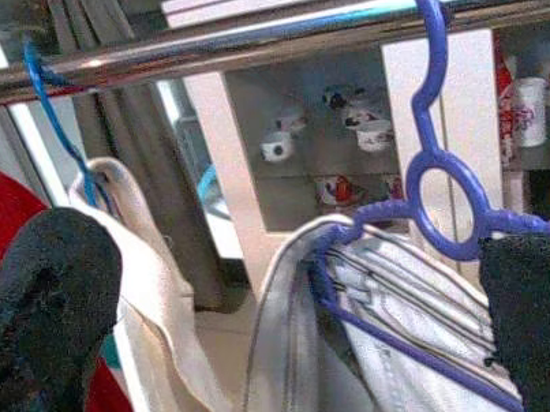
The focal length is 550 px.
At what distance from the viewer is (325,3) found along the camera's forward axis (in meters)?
0.20

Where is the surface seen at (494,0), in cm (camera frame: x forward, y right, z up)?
(18.6, 7.3, 6.9)

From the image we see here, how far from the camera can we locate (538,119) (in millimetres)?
757

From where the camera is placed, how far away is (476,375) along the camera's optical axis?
0.25 meters

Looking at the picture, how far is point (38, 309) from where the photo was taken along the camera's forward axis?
2.81 inches

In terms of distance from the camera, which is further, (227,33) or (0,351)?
(227,33)

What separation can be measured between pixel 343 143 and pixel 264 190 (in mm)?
147

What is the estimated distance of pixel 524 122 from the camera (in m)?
0.75

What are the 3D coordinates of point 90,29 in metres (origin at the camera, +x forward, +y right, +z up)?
(1.217, -0.411, 0.395)

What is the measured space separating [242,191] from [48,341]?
82.7 centimetres

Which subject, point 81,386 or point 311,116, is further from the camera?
point 311,116

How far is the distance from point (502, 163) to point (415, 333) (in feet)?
1.82

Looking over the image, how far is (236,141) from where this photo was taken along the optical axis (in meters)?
0.86

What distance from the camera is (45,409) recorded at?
2.69 inches

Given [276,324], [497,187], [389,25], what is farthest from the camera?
[497,187]

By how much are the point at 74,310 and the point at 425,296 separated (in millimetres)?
200

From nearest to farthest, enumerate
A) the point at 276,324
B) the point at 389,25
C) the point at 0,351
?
the point at 0,351 < the point at 389,25 < the point at 276,324

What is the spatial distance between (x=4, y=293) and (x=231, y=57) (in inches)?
6.93

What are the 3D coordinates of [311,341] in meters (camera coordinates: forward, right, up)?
(0.287, 0.019, -0.070)

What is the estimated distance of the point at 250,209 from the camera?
2.970 feet

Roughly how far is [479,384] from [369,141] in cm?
63.2

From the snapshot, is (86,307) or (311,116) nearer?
(86,307)

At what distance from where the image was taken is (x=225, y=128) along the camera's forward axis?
86.1cm
